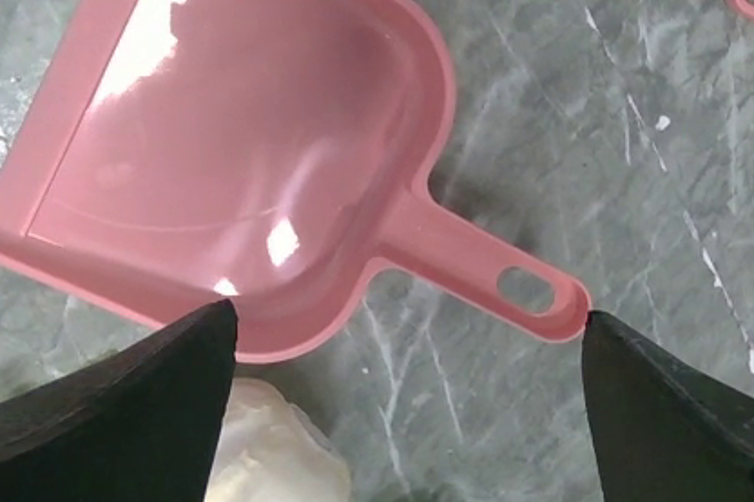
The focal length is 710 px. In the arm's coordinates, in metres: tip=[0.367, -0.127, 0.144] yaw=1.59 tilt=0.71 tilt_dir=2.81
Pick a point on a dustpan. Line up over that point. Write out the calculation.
Dustpan: pixel (234, 131)
Going straight down, the gripper lands at: (326, 214)
Gap right in the picture ~ -0.031 m
Gap up in the picture ~ 0.032 m
Picture right, in the arm's axes = (cos(yaw), sin(yaw)) = (cos(1.59), sin(1.59)) = (-0.019, 1.000)
Picture up, in the arm's axes = (-sin(yaw), cos(yaw)) = (-1.000, -0.019)
Move = gap right * picture right + gap up * picture up = -0.031 * (-0.019, 1.000) + 0.032 * (-1.000, -0.019) = (-0.031, -0.032) m
Goal = tip + move = (0.367, -0.127) + (-0.031, -0.032) = (0.336, -0.159) m
Distance to move = sqrt((-0.031)**2 + (-0.032)**2) = 0.045 m
Lined up already (within 0.02 m)? 0.045 >= 0.02, so no
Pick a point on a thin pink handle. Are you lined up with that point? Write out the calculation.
Thin pink handle: pixel (428, 240)
Going straight down, the gripper lands at: (326, 214)
Gap right in the picture ~ 0.033 m
Gap up in the picture ~ -0.006 m
Picture right, in the arm's axes = (cos(yaw), sin(yaw)) = (cos(1.59), sin(1.59)) = (-0.019, 1.000)
Picture up, in the arm's axes = (-sin(yaw), cos(yaw)) = (-1.000, -0.019)
Move = gap right * picture right + gap up * picture up = 0.033 * (-0.019, 1.000) + (-0.006) * (-1.000, -0.019) = (0.005, 0.033) m
Goal = tip + move = (0.367, -0.127) + (0.005, 0.033) = (0.372, -0.094) m
Distance to move = sqrt(0.005**2 + 0.033**2) = 0.033 m
Lined up (within 0.02 m)? 0.033 >= 0.02, so no
